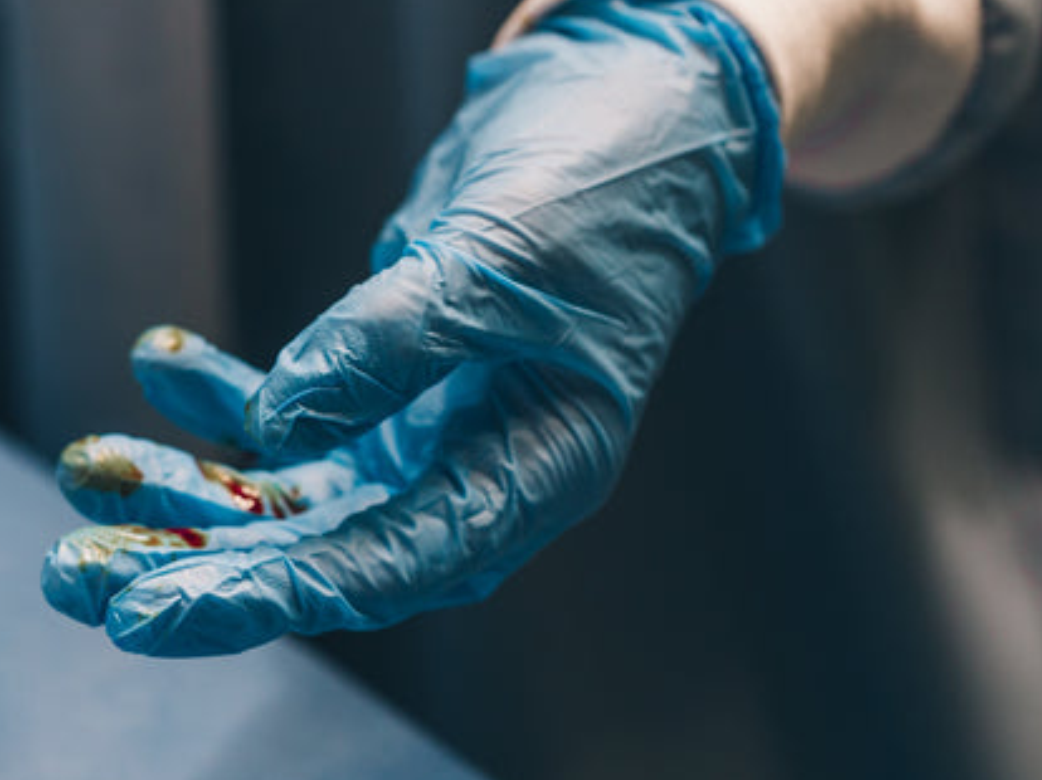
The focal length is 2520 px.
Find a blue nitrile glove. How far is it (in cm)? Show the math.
Location: (446, 351)
Opposite edges: (124, 647), (758, 59)
Apparent size = √((758 − 124)² + (647 − 59)²) = 865 px
Actual size ≈ 19.5 cm
Depth = focal length × actual size ÷ apparent size = 2520 × 19.5 ÷ 865 = 56.8 cm
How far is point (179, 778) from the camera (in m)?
0.639
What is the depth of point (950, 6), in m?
0.662
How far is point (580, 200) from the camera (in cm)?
56.8
